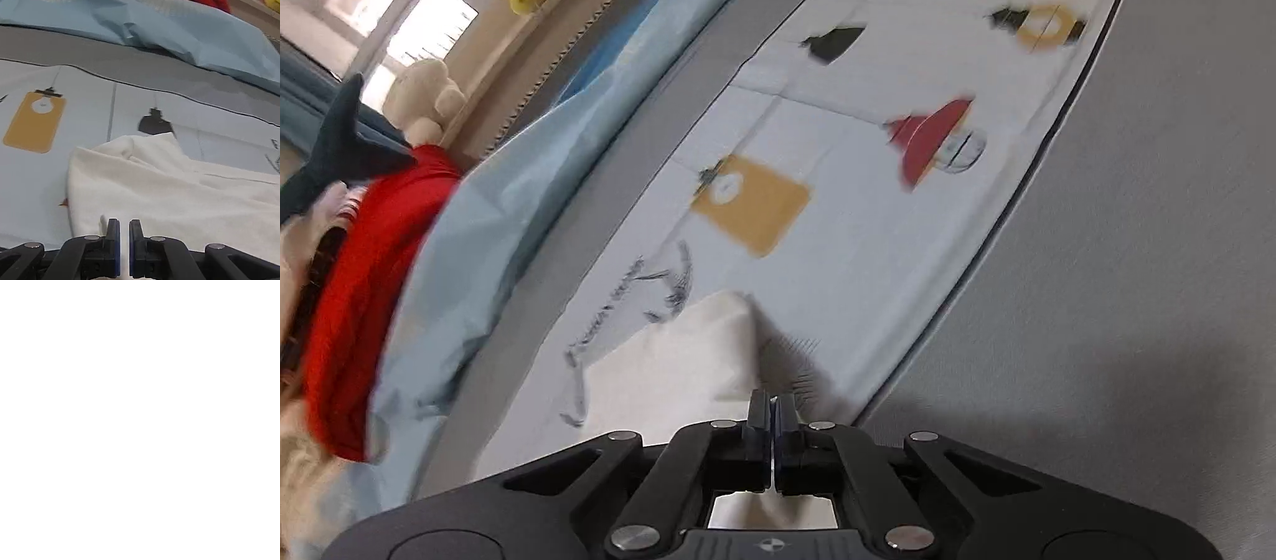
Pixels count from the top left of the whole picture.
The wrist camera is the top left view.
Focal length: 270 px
How far away does the spot at pixel (54, 213) sit from the point where this was shot? Roughly is fine. Answer: About 0.25 m.
Compute the depth of the rumpled pale blue quilt located at (132, 20) in camera coordinates. Roughly is fine. Answer: About 0.57 m.
Is the spot at pixel (189, 97) at a shallower depth than the small white cotton garment located at (205, 203)? Write 1 for yes and 0 for no. Answer: 0
